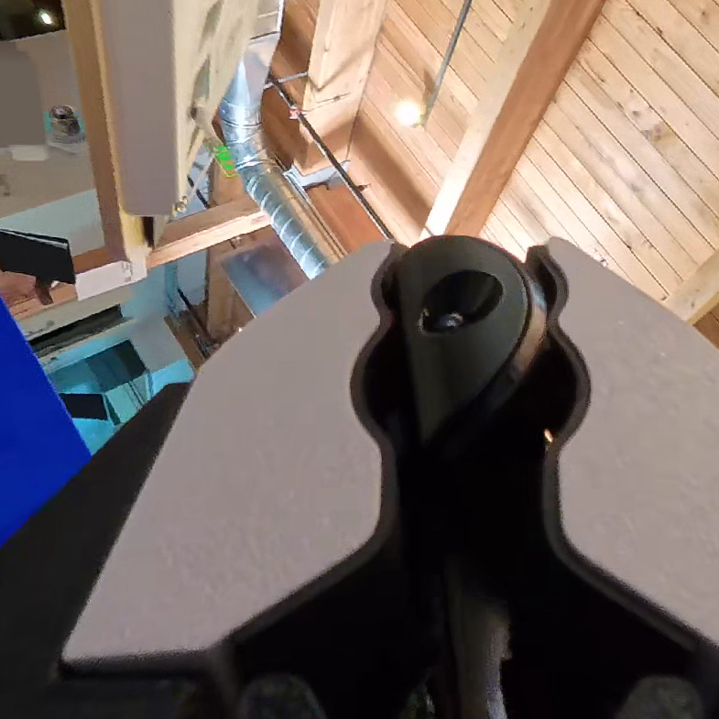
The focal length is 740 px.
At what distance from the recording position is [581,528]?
72mm

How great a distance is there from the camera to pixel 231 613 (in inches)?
2.76

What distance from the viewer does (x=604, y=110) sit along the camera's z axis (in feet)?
10.435

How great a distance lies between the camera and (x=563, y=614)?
0.236 ft

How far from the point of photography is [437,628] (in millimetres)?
98

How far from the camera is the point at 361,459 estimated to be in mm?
83

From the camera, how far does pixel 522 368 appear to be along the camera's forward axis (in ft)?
0.308

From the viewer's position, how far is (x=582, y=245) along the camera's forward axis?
3746mm
